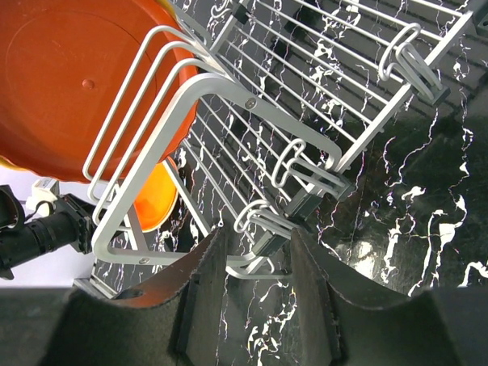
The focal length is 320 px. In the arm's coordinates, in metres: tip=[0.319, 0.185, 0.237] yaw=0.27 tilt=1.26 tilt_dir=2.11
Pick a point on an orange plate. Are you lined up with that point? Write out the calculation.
Orange plate: at (69, 48)
Spot straight below the gripper: (402, 260)
Offset right in the image ≈ -0.136 m
Offset up in the image ≈ 0.146 m
Image right, in the arm's axes = (cos(yaw), sin(yaw)) = (cos(0.27), sin(0.27)) = (0.964, 0.267)
Image up, in the arm's axes = (-sin(yaw), cos(yaw)) = (-0.267, 0.964)
Move = offset right × image right + offset up × image up = -0.136 × (0.964, 0.267) + 0.146 × (-0.267, 0.964) = (-0.170, 0.104) m
Goal = tip + move = (0.319, 0.185) + (-0.170, 0.104) = (0.149, 0.289) m
Length of the move = √((-0.170)² + 0.104²) = 0.199 m
Lined up (within 0.02 m)? 0.199 ≥ 0.02, so no
